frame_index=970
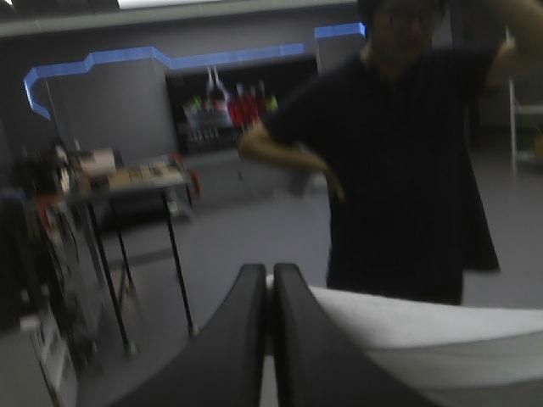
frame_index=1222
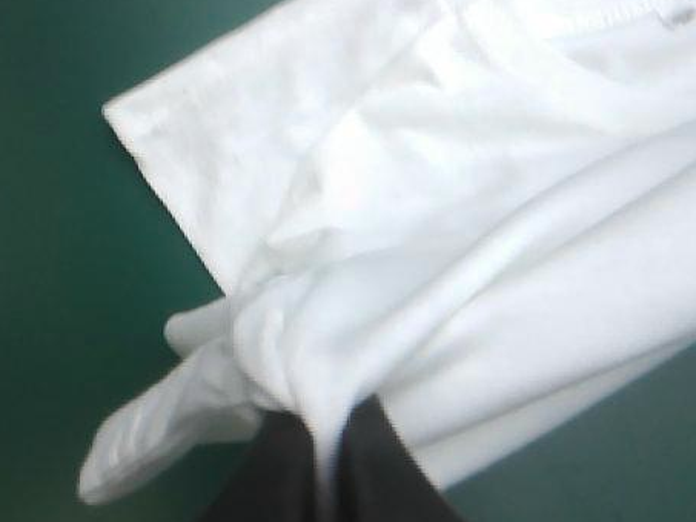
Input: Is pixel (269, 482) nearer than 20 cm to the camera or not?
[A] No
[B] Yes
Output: B
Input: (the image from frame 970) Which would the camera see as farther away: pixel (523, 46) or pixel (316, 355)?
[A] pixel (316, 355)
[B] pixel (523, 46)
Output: B
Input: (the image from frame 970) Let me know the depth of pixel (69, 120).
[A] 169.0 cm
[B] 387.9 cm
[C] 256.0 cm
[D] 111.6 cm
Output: B
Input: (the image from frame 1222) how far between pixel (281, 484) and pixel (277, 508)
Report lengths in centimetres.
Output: 0.5 cm
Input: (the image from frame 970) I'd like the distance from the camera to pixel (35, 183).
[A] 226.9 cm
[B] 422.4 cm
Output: A
